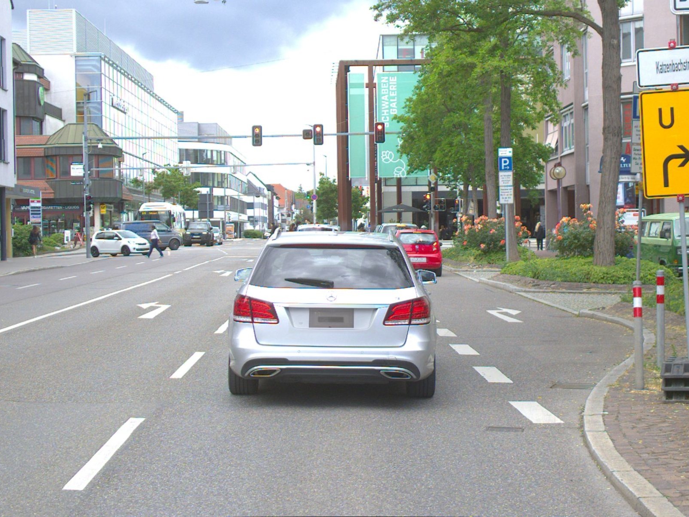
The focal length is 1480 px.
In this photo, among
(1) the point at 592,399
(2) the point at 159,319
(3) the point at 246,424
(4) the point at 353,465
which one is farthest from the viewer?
(2) the point at 159,319

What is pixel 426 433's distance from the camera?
37.1 feet

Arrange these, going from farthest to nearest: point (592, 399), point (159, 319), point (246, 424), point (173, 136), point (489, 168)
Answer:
point (173, 136) → point (489, 168) → point (159, 319) → point (592, 399) → point (246, 424)

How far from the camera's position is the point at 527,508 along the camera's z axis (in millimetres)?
8282

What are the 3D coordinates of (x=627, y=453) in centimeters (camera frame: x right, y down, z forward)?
(190, 130, 992)

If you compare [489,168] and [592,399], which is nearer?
[592,399]

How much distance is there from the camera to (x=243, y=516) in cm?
796

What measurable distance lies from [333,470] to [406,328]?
9.28 feet

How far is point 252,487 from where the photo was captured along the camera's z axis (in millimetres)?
8752

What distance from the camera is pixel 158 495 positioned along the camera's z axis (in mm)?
8518

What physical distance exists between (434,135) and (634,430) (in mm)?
53094

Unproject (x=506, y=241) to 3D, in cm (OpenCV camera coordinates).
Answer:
(589, -62, 5354)

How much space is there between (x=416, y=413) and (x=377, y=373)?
0.67 m

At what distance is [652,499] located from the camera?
8.17m

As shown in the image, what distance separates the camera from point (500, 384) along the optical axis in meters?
14.6

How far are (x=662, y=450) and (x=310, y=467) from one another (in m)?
2.46

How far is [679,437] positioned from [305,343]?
311 centimetres

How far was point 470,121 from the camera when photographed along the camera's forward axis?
60496 mm

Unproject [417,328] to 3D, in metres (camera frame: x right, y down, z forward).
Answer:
(0.59, 0.57, 12.05)

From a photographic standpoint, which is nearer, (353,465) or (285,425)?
(353,465)

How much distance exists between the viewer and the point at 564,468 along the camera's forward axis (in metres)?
9.67

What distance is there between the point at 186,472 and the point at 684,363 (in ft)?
25.1

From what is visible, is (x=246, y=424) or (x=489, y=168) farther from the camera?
(x=489, y=168)
